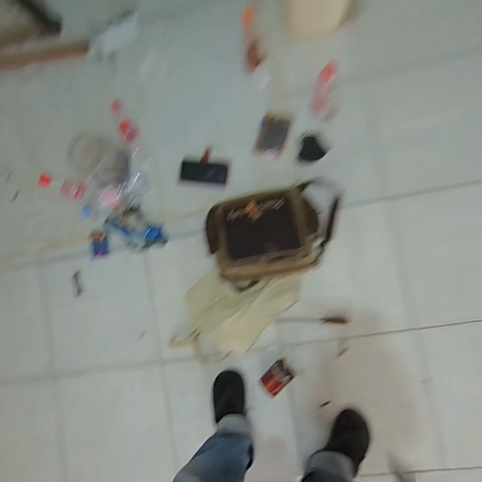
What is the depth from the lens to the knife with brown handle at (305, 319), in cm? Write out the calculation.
Opposite edges: (278, 319), (349, 319)
True span across the line of sight ≈ 22.3 cm
Span in the image = 349 - 278 = 71 px
Focal length ≈ 290 px
Depth = focal length × true span / span in the image = 290 × 22.3 / 71 = 91.1 cm
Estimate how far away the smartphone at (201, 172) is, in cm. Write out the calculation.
Opposite edges: (180, 169), (228, 174)
True span across the line of sight ≈ 16.3 cm
Span in the image = √((228 - 180)² + (174 - 169)²) = 48 px
Depth = focal length × true span / span in the image = 290 × 16.3 / 48 = 98.5 cm
